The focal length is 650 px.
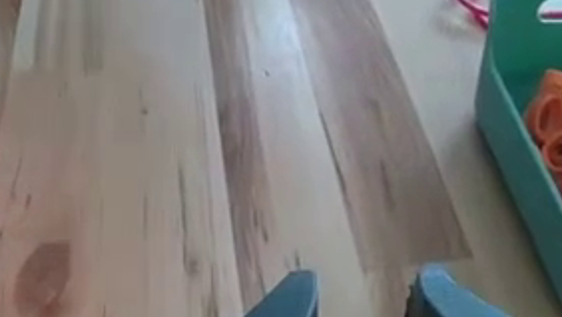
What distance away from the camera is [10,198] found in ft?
0.79

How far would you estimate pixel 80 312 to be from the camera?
0.698 ft

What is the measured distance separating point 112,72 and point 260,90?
0.215ft

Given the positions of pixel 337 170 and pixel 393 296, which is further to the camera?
pixel 337 170

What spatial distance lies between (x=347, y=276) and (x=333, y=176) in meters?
0.05

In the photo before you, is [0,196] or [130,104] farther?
[130,104]

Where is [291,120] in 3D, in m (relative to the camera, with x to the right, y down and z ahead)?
(0.005, -0.016, 0.280)

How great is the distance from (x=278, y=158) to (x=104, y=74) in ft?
0.29

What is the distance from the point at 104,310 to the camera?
214 mm

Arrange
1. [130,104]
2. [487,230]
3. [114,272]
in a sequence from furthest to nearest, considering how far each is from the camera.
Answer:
[130,104], [487,230], [114,272]

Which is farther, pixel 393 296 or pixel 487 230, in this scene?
pixel 487 230

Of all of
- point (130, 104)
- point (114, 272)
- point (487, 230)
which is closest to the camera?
point (114, 272)

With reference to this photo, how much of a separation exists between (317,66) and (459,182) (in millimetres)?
87

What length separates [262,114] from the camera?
28.1cm

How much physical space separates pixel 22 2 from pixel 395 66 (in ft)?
0.60

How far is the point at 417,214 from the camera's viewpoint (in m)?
0.25

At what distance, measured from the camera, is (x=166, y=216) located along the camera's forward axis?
24.2cm

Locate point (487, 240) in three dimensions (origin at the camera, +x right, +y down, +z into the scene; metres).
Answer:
(0.079, 0.031, 0.244)

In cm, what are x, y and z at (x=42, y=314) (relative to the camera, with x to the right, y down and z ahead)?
(-7.7, 5.1, 21.1)

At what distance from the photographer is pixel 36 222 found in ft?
0.77

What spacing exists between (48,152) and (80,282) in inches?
2.46

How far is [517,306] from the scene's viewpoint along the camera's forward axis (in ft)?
0.74

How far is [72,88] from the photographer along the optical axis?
284mm
